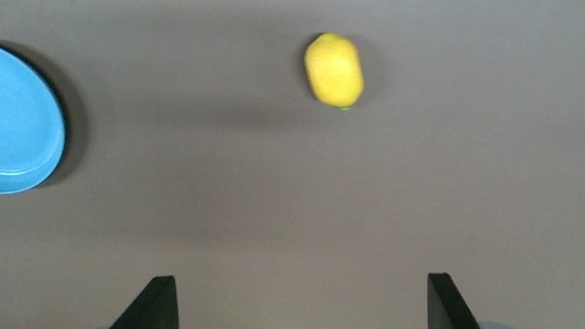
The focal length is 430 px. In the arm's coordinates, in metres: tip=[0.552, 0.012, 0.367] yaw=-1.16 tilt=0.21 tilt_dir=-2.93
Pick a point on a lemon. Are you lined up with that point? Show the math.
Lemon: pixel (332, 62)
Going straight down, the gripper lands at: (330, 86)
Offset right in the picture ≈ 0.003 m
Offset up in the picture ≈ 0.027 m
Picture right, in the arm's axes = (cos(yaw), sin(yaw)) = (cos(-1.16), sin(-1.16)) = (0.399, -0.917)
Picture up, in the arm's axes = (-sin(yaw), cos(yaw)) = (0.917, 0.399)
Move = offset right × picture right + offset up × picture up = 0.003 × (0.399, -0.917) + 0.027 × (0.917, 0.399) = (0.026, 0.008) m
Goal = tip + move = (0.552, 0.012) + (0.026, 0.008) = (0.578, 0.020) m
Distance to move = √(0.026² + 0.008²) = 0.027 m
Lined up (within 0.02 m)? 0.027 ≥ 0.02, so no
